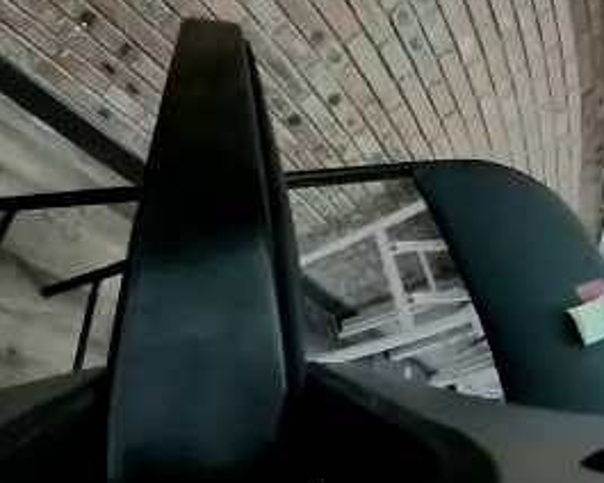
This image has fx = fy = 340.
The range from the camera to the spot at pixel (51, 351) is 53 centimeters.
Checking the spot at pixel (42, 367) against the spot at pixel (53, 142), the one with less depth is the spot at pixel (42, 367).
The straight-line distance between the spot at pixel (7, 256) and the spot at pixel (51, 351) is 21 centimeters.
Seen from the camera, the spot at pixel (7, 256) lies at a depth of 51 centimeters.
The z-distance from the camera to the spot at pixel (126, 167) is 84 centimeters.
